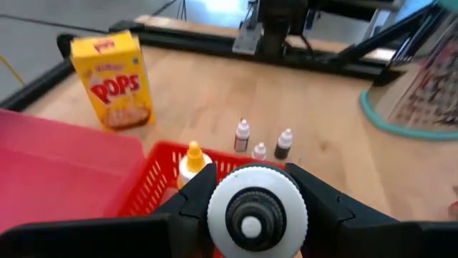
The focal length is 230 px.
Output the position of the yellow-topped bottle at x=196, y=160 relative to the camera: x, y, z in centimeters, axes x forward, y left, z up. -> 17.4, 2.6, -2.1
